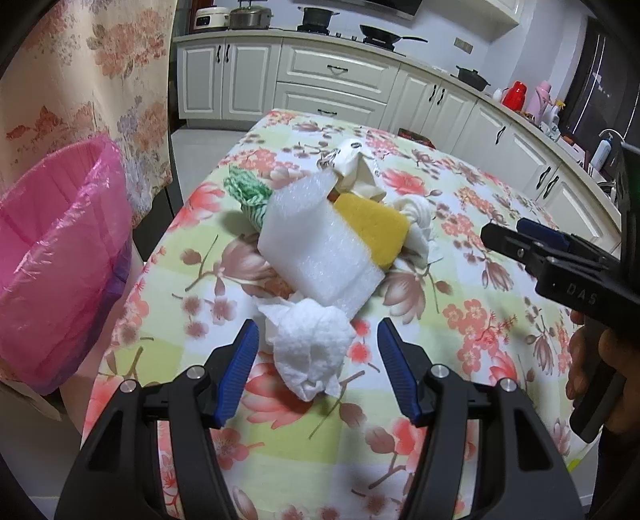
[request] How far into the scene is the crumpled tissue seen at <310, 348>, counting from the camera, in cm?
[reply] 12.3 cm.
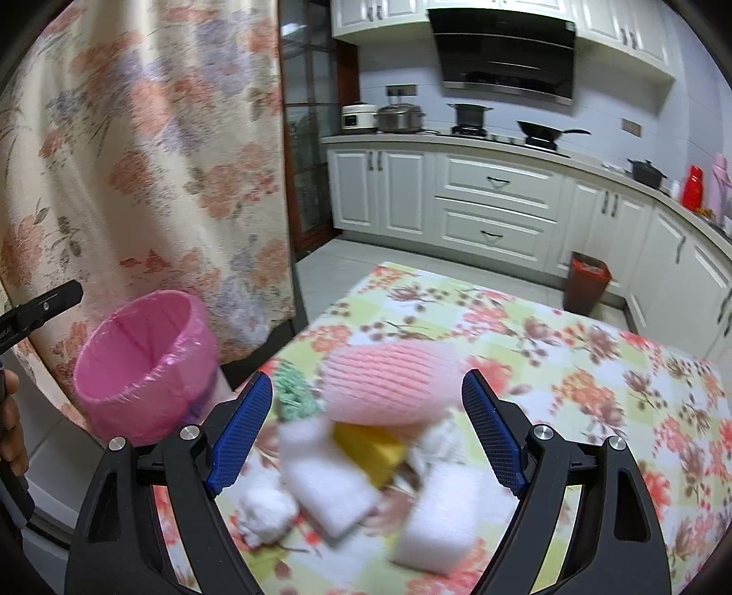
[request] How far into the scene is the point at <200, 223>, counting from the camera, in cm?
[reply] 42.9 cm.
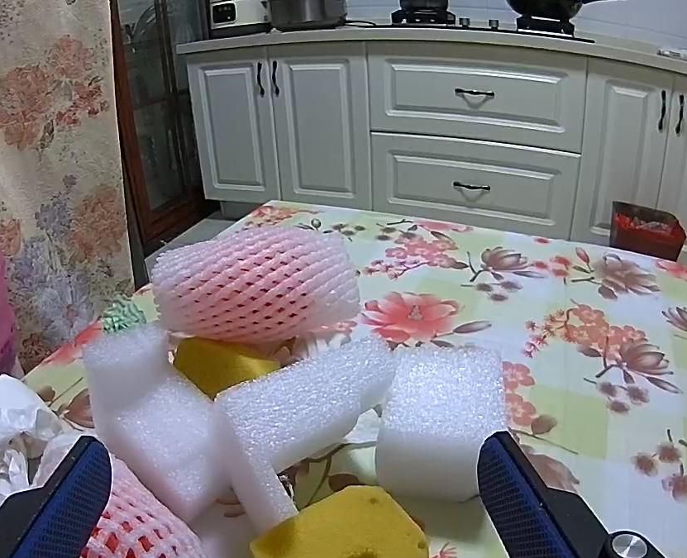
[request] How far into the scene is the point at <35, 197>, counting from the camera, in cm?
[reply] 57.6 cm.
